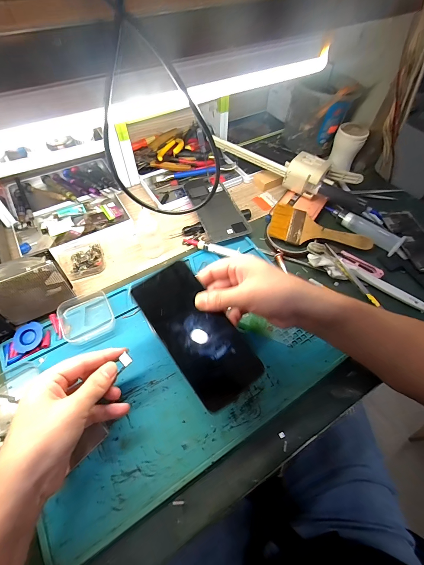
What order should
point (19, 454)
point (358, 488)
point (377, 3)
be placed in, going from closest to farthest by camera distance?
point (19, 454) → point (377, 3) → point (358, 488)

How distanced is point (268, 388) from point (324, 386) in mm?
68

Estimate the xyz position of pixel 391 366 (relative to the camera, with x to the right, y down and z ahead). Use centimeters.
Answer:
(19.8, 9.3, 29.8)

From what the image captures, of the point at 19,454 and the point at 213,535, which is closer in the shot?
the point at 19,454

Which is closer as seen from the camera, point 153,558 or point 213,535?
point 153,558

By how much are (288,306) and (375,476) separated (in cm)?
44.5

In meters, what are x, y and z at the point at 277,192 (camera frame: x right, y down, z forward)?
(0.126, -0.174, 0.525)

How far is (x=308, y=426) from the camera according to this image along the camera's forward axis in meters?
0.30

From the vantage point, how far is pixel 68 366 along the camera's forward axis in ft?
0.87

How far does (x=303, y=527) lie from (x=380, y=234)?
0.47 metres

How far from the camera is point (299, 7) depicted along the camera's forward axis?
25.5 cm

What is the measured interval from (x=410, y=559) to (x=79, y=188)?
0.82 meters

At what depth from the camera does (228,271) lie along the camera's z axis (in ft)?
0.99

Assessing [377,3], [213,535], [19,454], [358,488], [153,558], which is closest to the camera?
[19,454]

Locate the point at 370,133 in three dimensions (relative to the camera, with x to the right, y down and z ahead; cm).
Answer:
(29.5, -27.7, 50.3)

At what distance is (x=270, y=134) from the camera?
23.29 inches

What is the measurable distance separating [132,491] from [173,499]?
4.1 centimetres

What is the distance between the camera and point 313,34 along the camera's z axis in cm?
28.0

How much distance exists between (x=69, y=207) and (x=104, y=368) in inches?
12.87

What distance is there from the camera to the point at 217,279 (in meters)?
0.32

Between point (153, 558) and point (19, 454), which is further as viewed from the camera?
point (153, 558)

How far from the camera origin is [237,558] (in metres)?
0.39

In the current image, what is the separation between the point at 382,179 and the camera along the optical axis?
21.70 inches
